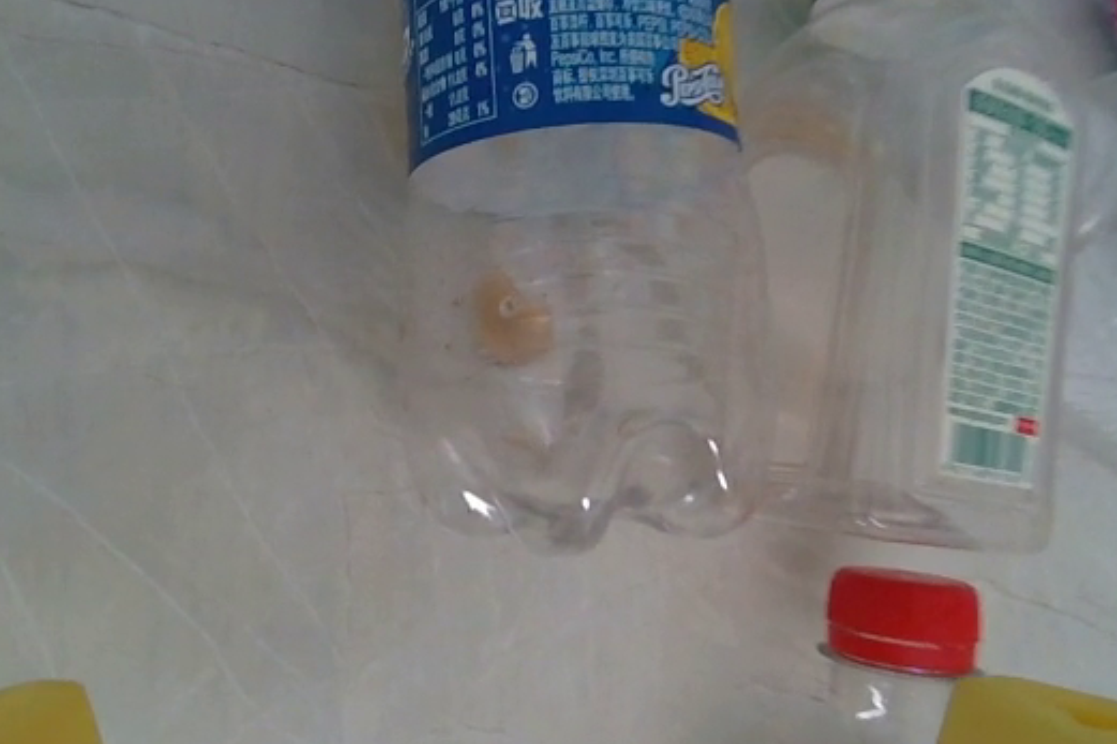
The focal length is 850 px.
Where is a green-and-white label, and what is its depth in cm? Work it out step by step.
Pixel: (1017, 123)
Opposite edges: (996, 482), (1022, 73)
Size in the image = sqrt((1022 - 996)**2 + (482 - 73)**2) = 410 px
Real size ~ 7.6 cm
Depth = focal length * real size / size in the image = 850 * 7.6 / 410 = 15.8 cm
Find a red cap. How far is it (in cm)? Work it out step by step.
Pixel: (892, 618)
Opposite edges: (897, 670), (910, 572)
Size in the image = sqrt((910 - 897)**2 + (670 - 572)**2) = 99 px
Real size ~ 2.0 cm
Depth = focal length * real size / size in the image = 850 * 2.0 / 99 = 17.2 cm
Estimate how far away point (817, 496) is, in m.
0.160
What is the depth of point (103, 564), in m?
0.147
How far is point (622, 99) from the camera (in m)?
0.121
